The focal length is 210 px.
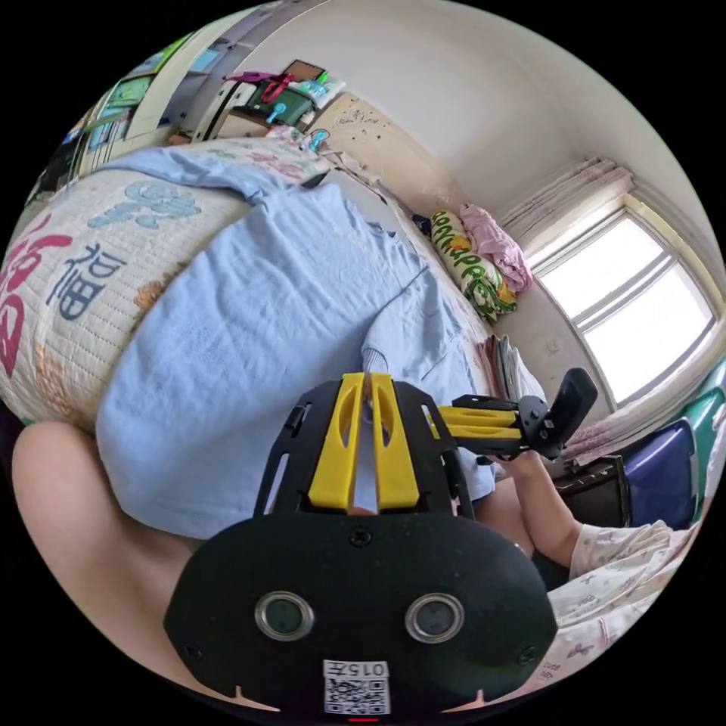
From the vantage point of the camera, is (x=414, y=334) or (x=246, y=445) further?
(x=414, y=334)

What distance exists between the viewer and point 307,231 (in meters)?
0.492

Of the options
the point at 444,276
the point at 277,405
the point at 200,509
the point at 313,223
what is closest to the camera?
the point at 200,509

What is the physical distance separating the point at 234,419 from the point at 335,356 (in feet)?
0.641

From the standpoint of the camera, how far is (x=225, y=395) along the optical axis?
21.8 centimetres

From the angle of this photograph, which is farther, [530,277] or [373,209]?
[530,277]

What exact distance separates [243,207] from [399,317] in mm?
540

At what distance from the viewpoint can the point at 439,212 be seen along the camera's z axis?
2.453 m

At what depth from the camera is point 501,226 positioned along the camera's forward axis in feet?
8.072

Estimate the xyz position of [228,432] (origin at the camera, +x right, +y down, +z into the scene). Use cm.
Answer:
(-15.3, 7.0, 20.3)

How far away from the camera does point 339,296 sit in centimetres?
44.6

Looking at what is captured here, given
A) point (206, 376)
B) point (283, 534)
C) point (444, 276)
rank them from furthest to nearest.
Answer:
point (444, 276)
point (206, 376)
point (283, 534)

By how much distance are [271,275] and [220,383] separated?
0.223 meters

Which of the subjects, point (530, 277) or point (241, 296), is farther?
point (530, 277)

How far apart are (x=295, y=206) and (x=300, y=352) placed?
20.67 inches

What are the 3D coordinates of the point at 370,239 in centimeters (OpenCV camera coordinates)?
(2.0, -53.6, 77.3)

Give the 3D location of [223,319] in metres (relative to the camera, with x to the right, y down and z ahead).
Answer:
(-0.197, -0.071, 0.252)

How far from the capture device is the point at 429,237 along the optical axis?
8.232 ft

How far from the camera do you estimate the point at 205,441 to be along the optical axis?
7.16 inches

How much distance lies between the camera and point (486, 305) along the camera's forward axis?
2.146m

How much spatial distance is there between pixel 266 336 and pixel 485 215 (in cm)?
308.0

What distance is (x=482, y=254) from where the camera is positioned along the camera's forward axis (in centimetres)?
187.5

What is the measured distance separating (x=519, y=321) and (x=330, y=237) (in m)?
2.534
